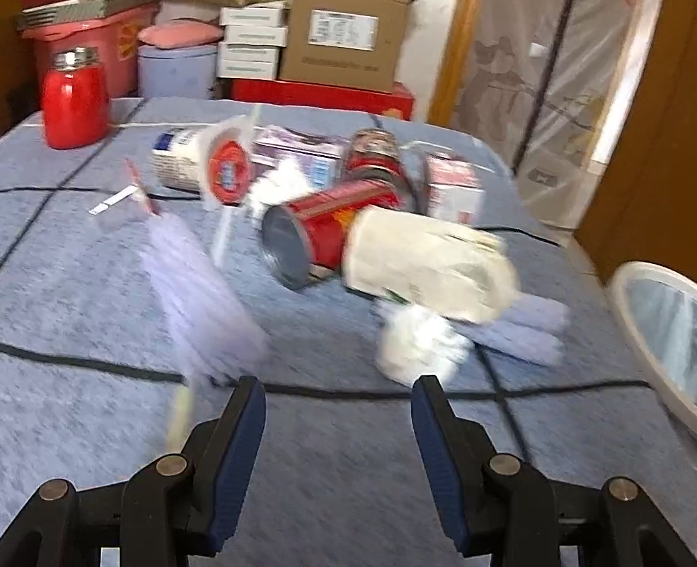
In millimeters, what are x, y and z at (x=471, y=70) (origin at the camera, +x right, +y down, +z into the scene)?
(403, -685, 1169)

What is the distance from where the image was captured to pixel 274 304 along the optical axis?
0.228 m

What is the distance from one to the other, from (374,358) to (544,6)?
4.512 ft

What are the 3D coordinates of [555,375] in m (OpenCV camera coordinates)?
(0.122, 0.054, 0.218)

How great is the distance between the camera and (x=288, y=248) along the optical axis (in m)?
0.229

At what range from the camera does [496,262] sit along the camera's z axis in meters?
0.190

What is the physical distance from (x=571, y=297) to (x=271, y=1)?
779 mm

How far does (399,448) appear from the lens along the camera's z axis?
0.557 ft

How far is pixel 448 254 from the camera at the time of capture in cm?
19.5

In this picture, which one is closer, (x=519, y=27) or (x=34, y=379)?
(x=34, y=379)

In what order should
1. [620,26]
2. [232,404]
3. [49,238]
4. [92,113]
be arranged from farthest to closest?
1. [620,26]
2. [92,113]
3. [49,238]
4. [232,404]

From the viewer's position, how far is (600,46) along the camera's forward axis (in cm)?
107.1

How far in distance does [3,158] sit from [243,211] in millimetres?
293

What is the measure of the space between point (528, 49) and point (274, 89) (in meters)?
0.898

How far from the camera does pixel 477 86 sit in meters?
1.203

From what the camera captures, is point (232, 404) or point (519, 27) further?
point (519, 27)

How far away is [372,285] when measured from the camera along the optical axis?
8.86 inches

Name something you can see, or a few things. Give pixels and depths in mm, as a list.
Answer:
- blue tablecloth [11, 413]: 135 mm
